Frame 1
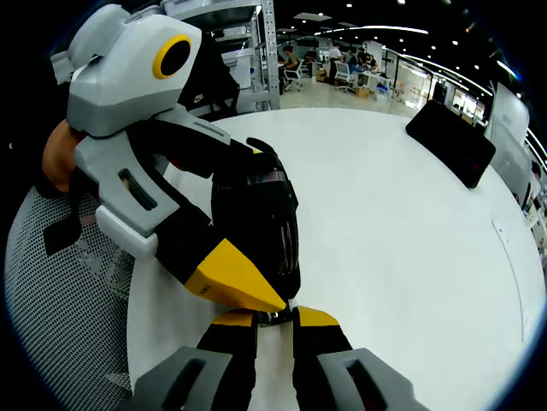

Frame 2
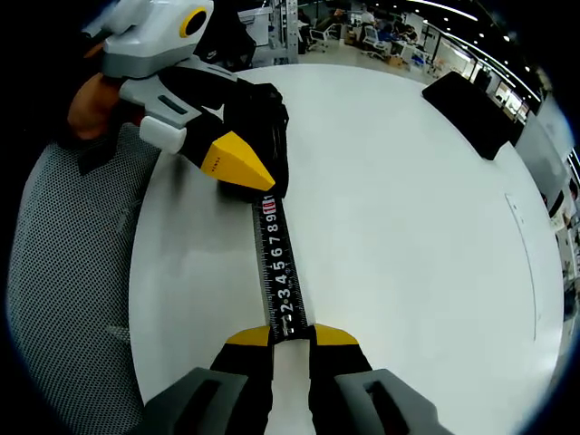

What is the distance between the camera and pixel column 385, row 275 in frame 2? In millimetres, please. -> Around 136 mm
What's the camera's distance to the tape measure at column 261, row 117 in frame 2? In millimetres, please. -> Around 132 mm
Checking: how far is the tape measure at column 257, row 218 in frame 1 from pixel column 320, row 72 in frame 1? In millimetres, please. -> Around 4946 mm
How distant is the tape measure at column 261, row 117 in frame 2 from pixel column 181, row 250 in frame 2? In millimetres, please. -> Around 130 mm
